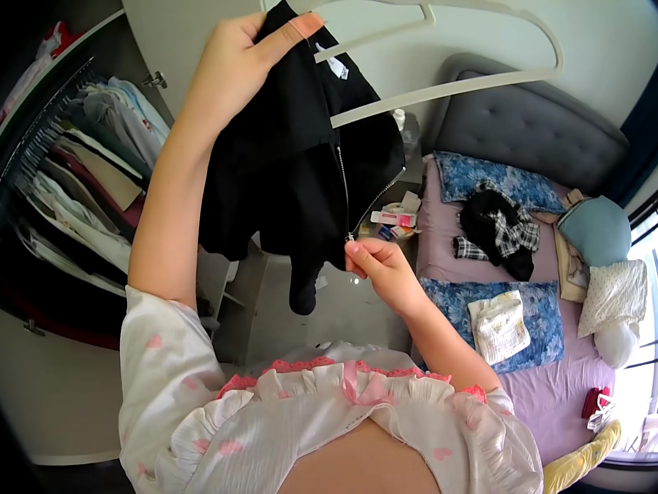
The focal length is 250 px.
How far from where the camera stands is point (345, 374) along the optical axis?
0.819 ft

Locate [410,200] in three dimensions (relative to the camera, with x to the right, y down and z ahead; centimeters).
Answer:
(44.9, -26.0, 134.1)

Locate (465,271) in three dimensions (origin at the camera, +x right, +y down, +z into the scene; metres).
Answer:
(0.611, 0.111, 1.019)

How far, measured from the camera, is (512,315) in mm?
745

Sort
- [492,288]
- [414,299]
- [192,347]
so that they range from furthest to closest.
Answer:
[492,288] → [414,299] → [192,347]

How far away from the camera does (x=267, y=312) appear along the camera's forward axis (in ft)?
4.957

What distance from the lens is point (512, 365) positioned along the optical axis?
0.739 meters

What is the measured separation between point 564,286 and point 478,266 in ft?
1.845

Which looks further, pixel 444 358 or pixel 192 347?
pixel 444 358

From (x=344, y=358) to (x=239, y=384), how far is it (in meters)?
0.161

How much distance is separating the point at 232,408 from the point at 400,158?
0.323 meters

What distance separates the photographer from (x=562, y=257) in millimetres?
931

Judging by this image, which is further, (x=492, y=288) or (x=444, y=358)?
(x=492, y=288)

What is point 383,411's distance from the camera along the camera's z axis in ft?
0.702

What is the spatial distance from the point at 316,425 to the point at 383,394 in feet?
0.304

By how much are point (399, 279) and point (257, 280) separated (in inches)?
52.64

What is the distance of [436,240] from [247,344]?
3.808ft

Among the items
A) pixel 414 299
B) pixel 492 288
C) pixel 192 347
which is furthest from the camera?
pixel 492 288

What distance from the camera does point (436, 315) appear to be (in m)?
0.304

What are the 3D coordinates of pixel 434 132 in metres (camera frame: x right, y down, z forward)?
(0.559, -0.621, 1.178)

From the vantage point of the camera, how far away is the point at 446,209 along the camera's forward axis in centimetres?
114.0

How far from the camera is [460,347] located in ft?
0.964
